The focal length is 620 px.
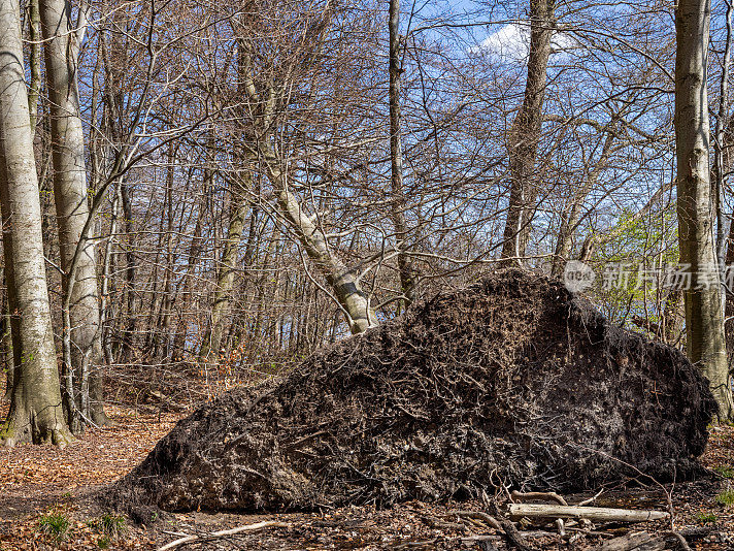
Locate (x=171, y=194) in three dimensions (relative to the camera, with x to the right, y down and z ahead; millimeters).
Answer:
(-4279, -1774, 13737)

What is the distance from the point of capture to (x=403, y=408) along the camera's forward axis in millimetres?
5252

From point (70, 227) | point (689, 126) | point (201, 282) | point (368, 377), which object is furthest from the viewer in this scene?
point (201, 282)

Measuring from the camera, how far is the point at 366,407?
207 inches

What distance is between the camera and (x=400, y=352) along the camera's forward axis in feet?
17.8

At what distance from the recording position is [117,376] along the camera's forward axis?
417 inches

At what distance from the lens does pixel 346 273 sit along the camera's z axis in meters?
10.2

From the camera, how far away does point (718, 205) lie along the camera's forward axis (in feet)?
28.1

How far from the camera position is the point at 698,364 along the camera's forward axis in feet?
24.8

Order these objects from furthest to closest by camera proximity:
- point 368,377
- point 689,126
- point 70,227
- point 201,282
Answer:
point 201,282
point 70,227
point 689,126
point 368,377

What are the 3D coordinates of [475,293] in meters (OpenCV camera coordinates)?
(0.98, 0.16, 5.61)

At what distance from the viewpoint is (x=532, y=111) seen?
37.3 ft

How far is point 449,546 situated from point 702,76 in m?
6.77

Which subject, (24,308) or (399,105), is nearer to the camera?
(24,308)

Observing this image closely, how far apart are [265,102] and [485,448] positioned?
7.05 meters

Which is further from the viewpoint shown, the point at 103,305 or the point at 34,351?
the point at 103,305

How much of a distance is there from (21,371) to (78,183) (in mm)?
3019

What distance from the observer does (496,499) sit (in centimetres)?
499

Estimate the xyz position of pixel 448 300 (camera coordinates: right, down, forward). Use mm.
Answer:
(740, 228, 5599)

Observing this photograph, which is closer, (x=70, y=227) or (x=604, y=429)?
(x=604, y=429)

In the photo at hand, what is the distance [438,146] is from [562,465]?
6.87m

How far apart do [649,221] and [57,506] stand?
7.79 meters

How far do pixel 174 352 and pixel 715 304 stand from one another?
10318 millimetres
